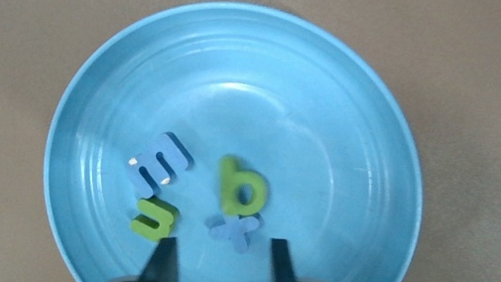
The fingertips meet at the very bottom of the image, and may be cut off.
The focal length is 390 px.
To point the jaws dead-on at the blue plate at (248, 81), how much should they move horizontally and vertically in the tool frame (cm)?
right: 1.1 cm, then up: 8.3 cm
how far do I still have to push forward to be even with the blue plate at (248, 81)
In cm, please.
4.6 cm
